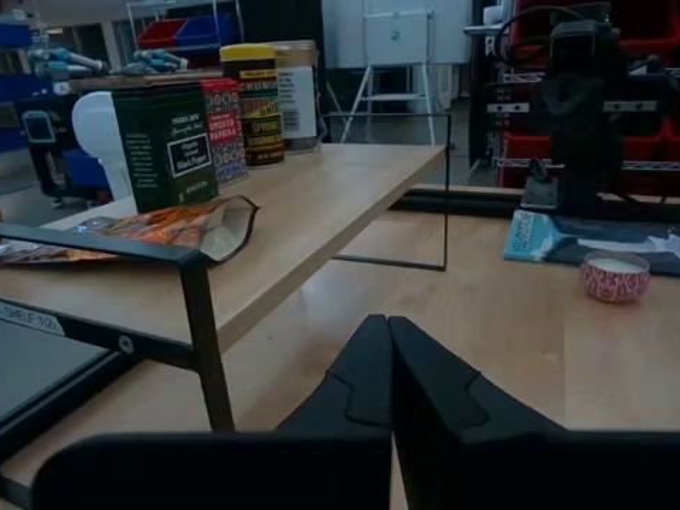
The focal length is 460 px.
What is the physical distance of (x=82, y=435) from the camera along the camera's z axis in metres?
0.330

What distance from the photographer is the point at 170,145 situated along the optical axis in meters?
0.283

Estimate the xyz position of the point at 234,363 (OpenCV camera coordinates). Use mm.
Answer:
(-91, 94, 397)

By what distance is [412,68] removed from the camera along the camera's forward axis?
4.964 m

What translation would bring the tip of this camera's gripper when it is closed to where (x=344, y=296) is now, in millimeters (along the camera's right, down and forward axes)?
(-7, 25, 389)

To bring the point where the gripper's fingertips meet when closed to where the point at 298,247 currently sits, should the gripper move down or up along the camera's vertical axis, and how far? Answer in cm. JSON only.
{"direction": "up", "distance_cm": 2.4}

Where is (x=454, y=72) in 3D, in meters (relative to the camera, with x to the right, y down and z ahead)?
(1.264, -2.015, 5.058)

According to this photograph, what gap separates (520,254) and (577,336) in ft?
0.576

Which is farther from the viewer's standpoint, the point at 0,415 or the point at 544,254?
the point at 544,254

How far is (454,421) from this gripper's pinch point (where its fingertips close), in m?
0.048

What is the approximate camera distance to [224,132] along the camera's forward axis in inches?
14.38

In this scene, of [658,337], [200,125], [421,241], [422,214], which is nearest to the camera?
[200,125]

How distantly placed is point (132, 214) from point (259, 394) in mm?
163

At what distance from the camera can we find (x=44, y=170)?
3458 mm

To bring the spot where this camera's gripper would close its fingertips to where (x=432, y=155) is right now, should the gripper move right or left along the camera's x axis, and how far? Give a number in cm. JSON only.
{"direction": "right", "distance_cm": 8.0}

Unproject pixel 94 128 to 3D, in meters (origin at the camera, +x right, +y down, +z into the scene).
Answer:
(-1.229, -0.634, 2.311)

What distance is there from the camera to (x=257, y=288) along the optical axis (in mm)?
206

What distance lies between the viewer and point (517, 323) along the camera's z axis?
0.428 meters

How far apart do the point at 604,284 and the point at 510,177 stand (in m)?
1.680

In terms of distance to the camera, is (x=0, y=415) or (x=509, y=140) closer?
(x=0, y=415)

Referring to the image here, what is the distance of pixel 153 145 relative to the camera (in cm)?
27.6

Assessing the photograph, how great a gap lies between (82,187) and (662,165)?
337.0 cm

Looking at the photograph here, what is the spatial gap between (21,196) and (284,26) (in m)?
2.809

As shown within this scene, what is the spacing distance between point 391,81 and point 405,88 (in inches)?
6.95

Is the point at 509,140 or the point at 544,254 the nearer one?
the point at 544,254

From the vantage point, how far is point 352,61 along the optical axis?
5.034m

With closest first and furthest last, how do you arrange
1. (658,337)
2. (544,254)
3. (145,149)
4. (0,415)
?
1. (145,149)
2. (0,415)
3. (658,337)
4. (544,254)
